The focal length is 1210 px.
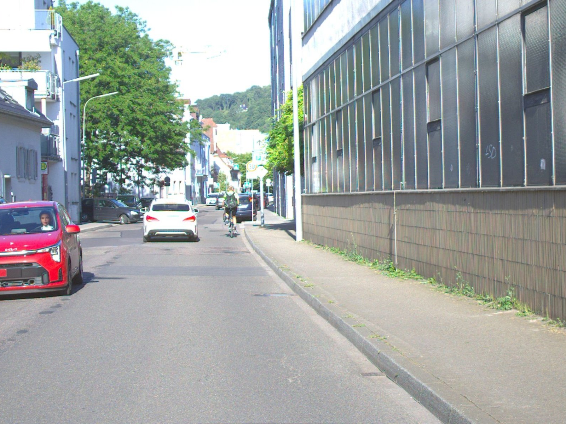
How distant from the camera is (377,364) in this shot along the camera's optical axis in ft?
36.6

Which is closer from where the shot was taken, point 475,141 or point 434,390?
point 434,390

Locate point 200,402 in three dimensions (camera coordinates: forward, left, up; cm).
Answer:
(886, 61, -138)

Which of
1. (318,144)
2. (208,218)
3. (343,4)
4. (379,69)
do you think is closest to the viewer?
(379,69)

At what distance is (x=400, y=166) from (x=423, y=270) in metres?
2.83

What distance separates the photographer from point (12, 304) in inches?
682

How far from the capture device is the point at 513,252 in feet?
44.5

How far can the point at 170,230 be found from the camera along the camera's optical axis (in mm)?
38293

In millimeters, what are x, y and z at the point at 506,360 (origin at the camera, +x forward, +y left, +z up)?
(10134, -1862, -1234)

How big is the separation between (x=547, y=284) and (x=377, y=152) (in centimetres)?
1179

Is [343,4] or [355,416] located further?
[343,4]

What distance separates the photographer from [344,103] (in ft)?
91.8

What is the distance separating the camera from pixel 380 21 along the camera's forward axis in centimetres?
2295

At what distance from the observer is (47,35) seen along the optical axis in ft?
190

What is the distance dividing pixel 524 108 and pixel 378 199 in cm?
978

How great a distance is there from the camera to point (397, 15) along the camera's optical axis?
838 inches

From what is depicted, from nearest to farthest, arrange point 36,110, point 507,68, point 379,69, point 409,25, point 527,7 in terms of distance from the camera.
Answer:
point 527,7 < point 507,68 < point 409,25 < point 379,69 < point 36,110

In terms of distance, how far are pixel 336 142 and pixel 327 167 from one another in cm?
209

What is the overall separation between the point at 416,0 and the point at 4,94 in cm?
2894

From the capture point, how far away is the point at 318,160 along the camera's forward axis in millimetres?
33998

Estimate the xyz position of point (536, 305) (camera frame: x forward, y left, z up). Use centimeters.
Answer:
(1277, -267, -98)

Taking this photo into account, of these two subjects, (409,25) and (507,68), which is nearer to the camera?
(507,68)

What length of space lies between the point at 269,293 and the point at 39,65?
130ft
